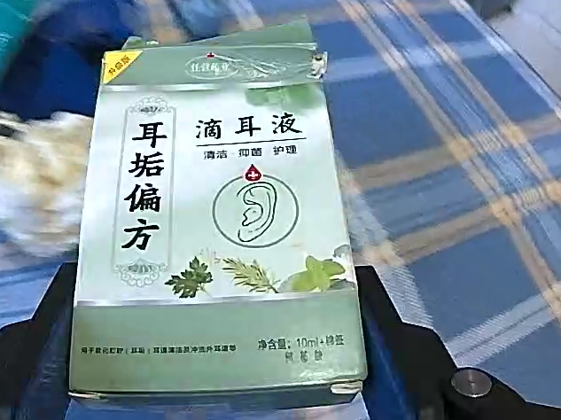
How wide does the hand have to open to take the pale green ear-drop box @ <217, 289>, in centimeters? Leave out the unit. 5.5
